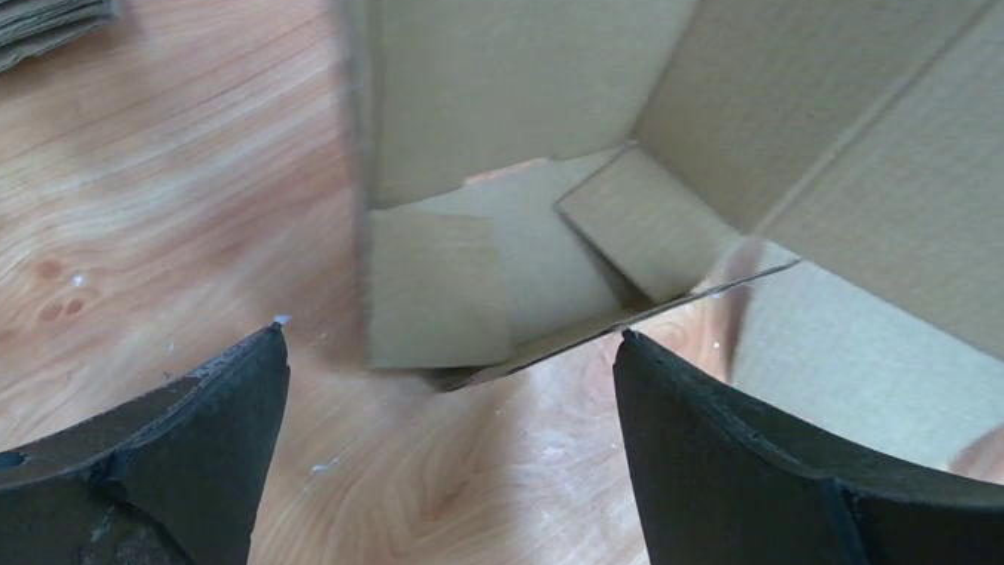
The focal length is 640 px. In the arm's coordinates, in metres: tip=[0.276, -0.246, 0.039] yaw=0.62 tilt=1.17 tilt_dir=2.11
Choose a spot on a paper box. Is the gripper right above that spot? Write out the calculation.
Paper box: pixel (662, 80)
Going straight down, the gripper lands at: (432, 357)
Gap right in the picture: about 0.056 m
Gap up in the picture: about 0.074 m
Picture right, in the arm's axes = (cos(yaw), sin(yaw)) = (cos(0.62), sin(0.62)) = (0.814, 0.581)
Picture up, in the arm's axes = (-sin(yaw), cos(yaw)) = (-0.581, 0.814)
Move = gap right * picture right + gap up * picture up = 0.056 * (0.814, 0.581) + 0.074 * (-0.581, 0.814) = (0.003, 0.093) m
New position = tip + move = (0.276, -0.246) + (0.003, 0.093) = (0.279, -0.153) m
Length of the move = sqrt(0.003^2 + 0.093^2) = 0.093 m
Lined up (within 0.02 m)? 0.093 >= 0.02, so no
